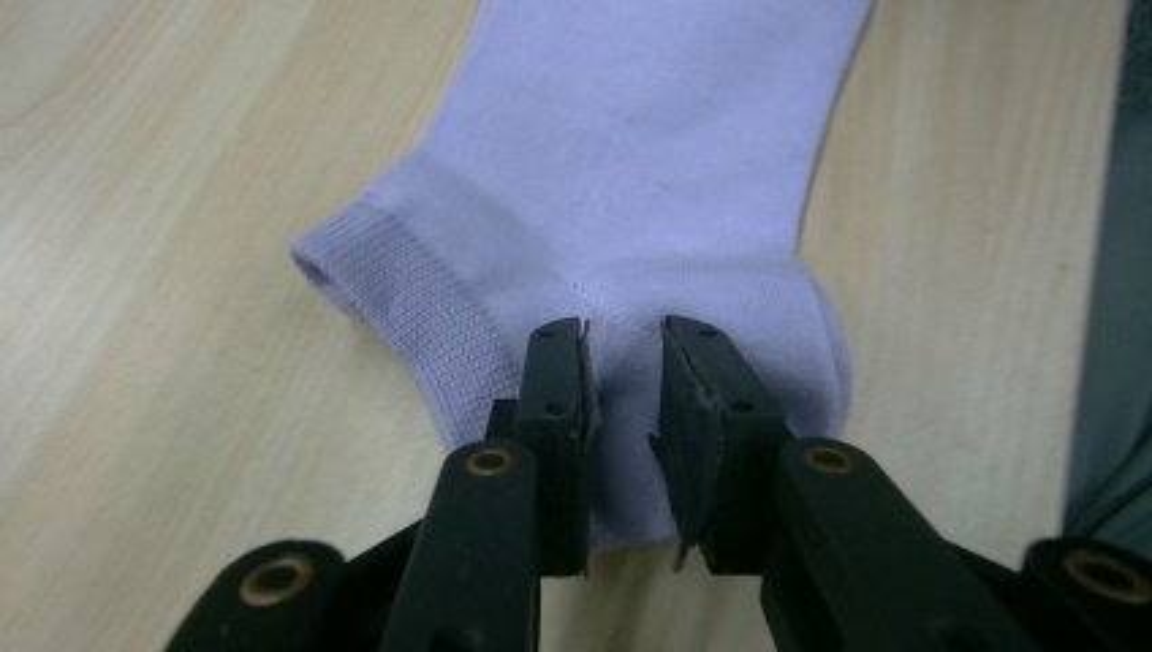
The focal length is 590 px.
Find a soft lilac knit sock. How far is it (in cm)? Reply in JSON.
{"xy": [599, 188], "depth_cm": 11.6}
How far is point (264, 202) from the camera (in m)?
0.137
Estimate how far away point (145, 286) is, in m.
0.132
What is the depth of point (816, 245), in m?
0.124
